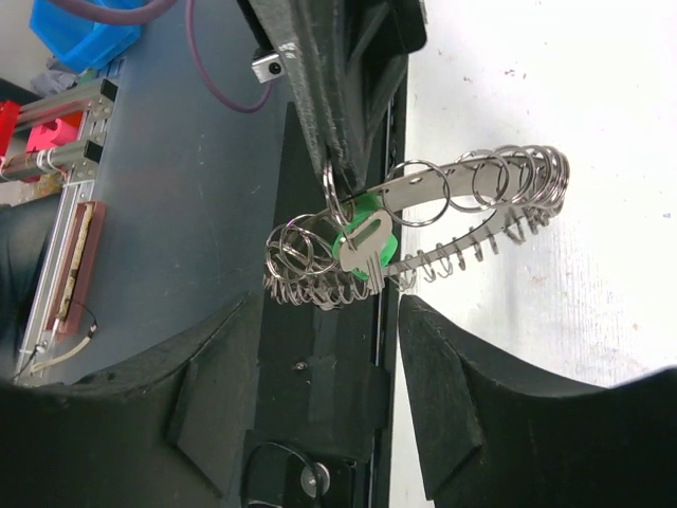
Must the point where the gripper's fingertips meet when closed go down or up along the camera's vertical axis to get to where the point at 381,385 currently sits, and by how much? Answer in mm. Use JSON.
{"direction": "down", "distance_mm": 108}

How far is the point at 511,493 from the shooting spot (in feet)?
0.21

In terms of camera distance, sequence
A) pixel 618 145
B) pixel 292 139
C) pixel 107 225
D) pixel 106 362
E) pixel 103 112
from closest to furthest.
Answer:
pixel 618 145 → pixel 292 139 → pixel 106 362 → pixel 107 225 → pixel 103 112

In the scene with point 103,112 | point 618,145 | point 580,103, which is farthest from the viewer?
point 103,112

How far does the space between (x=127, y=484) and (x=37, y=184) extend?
962mm

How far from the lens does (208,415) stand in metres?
0.09

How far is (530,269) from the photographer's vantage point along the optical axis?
0.36 metres

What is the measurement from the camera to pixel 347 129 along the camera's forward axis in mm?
127

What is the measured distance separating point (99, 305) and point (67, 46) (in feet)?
1.58

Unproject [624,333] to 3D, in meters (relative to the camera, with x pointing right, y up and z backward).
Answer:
(0.225, -0.063, -0.321)

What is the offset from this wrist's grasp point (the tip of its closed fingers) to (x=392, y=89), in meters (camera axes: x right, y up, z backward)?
(0.026, 0.084, -0.017)

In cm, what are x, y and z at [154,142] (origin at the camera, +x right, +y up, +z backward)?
(-28.3, 17.2, -64.7)

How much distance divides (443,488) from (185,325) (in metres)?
0.48

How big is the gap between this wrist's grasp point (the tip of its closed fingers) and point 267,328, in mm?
331

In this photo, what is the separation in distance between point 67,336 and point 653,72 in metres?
0.77

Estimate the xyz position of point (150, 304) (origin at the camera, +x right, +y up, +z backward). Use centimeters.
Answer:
(-24.8, -6.9, -55.5)

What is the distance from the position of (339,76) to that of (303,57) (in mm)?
13

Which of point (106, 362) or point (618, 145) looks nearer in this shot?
point (618, 145)

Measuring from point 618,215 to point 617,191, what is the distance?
0.87 inches

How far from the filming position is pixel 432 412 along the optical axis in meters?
0.10

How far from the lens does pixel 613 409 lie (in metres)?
0.04

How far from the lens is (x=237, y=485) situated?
430 mm

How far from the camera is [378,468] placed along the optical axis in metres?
0.38

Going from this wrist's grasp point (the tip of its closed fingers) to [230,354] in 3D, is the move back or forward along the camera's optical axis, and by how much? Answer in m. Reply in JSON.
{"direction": "back", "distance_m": 0.037}

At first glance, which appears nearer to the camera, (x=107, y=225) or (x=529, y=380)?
(x=529, y=380)

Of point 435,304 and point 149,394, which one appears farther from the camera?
point 435,304

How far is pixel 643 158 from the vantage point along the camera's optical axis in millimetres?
349
